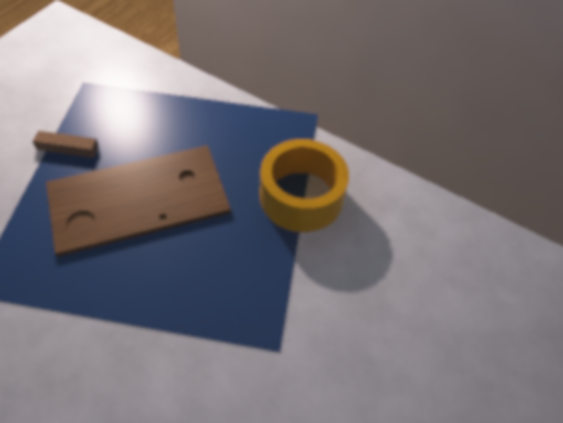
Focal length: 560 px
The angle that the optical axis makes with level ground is 55 degrees.
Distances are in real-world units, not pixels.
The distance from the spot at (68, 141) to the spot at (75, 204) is 9.3 cm.
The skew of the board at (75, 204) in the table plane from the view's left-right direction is 19 degrees.
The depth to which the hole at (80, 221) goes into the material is 0.4 cm.
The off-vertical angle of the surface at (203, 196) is 90 degrees.
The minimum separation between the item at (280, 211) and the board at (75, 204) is 3.7 cm.
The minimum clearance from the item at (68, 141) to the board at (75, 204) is 2.7 cm.
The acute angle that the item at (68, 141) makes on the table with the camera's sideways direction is 8 degrees.
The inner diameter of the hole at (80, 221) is 3.2 cm.
